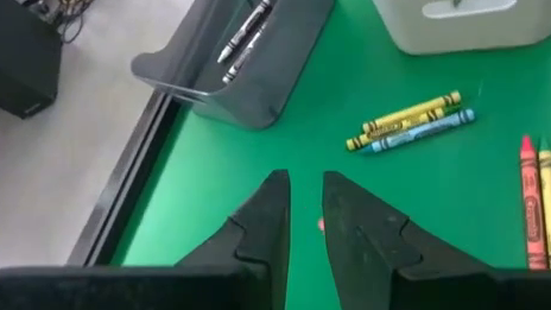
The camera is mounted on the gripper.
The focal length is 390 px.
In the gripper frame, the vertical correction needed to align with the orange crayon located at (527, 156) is 2 inches down.
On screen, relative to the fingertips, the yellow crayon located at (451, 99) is higher.
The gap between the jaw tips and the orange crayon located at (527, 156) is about 8 inches.
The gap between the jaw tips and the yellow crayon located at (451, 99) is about 9 inches.
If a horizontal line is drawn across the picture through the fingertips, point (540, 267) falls below it.
